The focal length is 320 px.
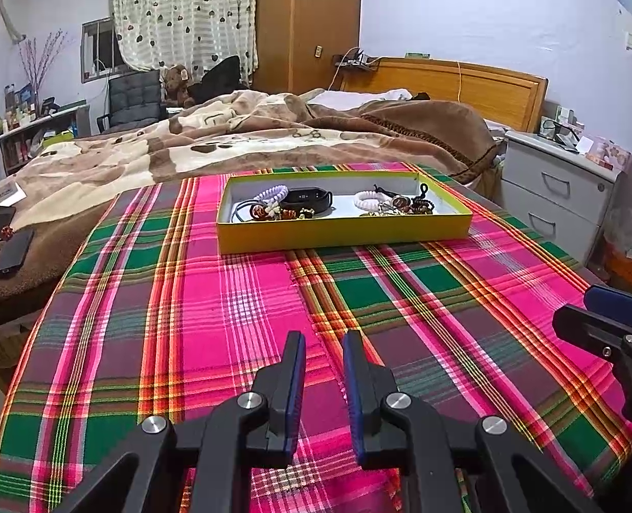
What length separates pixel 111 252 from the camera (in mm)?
297

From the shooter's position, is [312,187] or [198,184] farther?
[198,184]

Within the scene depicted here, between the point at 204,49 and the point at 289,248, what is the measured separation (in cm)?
270.0

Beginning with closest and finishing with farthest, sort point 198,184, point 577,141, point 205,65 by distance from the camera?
point 198,184 < point 577,141 < point 205,65

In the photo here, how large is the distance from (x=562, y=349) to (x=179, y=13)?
297.1 cm

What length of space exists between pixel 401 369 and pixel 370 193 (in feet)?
0.936

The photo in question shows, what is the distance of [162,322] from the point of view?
0.716 ft

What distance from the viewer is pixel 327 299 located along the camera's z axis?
0.249 m

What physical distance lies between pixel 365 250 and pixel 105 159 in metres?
0.937

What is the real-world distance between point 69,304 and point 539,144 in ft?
3.675

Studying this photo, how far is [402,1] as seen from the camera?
1457 mm

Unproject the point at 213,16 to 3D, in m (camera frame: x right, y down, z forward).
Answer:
(-0.892, -2.043, 1.997)

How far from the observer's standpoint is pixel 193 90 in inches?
81.85

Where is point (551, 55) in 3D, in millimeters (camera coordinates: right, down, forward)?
(1022, -890, 869)

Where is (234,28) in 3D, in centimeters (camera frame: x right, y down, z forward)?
(-71.8, -196.4, 212.0)

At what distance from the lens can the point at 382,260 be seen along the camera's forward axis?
0.988 ft

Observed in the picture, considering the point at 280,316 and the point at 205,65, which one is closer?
the point at 280,316

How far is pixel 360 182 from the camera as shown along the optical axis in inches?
17.39

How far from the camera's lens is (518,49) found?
3.259 ft

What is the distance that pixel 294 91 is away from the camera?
6.401 feet

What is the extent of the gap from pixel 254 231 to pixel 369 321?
137 mm

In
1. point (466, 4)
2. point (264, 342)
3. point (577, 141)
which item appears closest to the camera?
point (264, 342)

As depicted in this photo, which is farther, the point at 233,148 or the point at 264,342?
the point at 233,148
